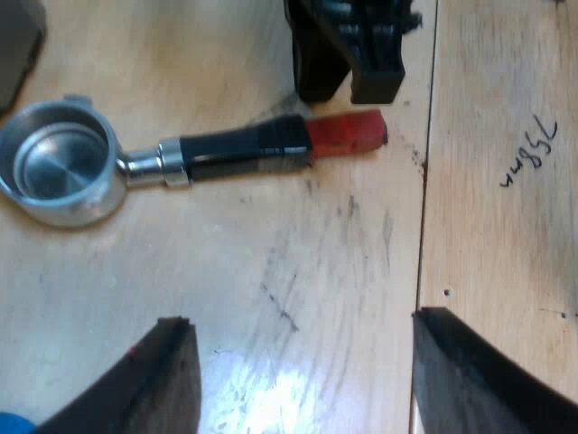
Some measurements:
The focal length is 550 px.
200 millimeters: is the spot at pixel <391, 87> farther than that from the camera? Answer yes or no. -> yes
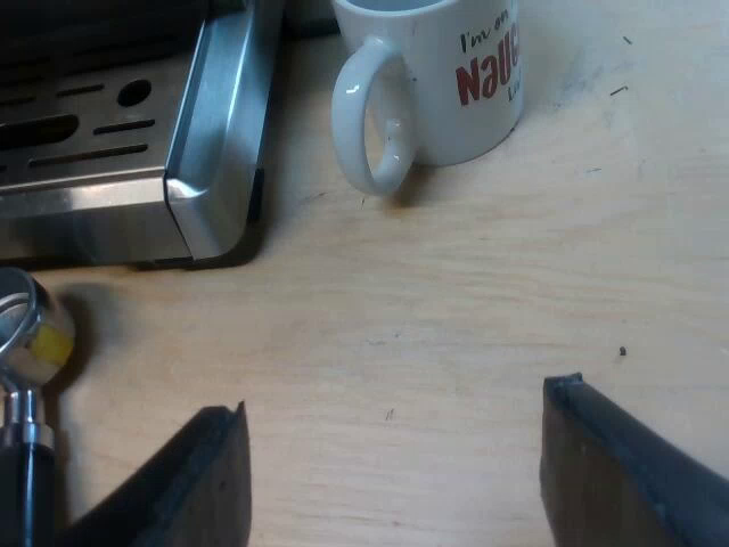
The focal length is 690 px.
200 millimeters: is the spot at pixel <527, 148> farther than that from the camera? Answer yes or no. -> yes
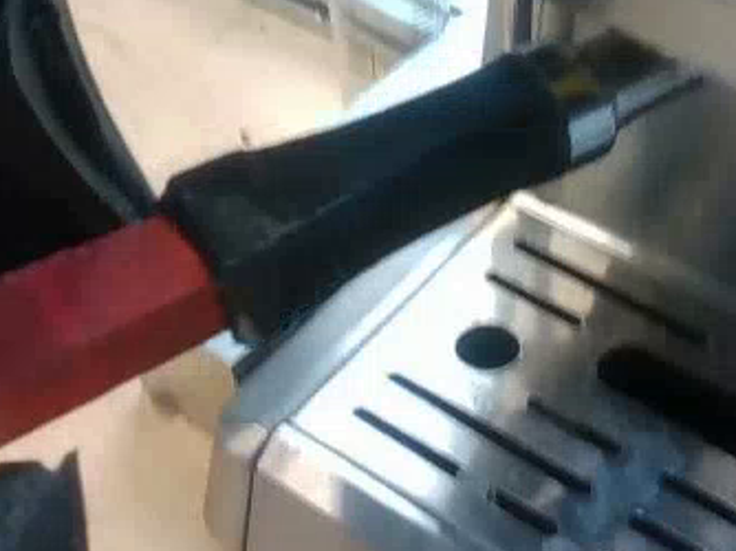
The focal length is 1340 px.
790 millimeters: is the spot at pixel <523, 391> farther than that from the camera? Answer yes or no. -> no
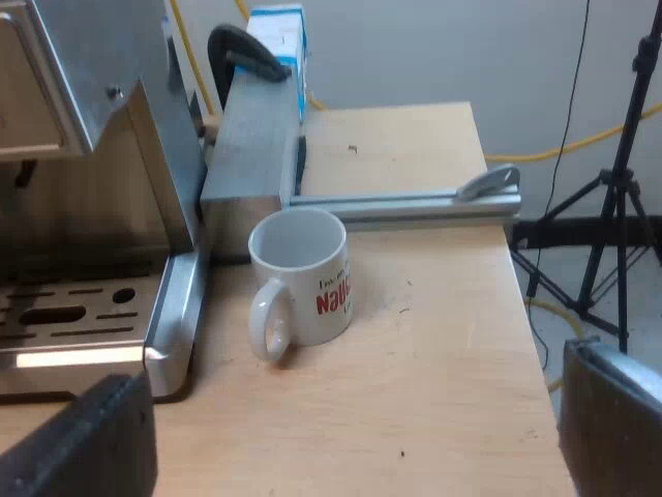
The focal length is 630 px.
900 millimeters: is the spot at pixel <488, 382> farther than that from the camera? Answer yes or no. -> no
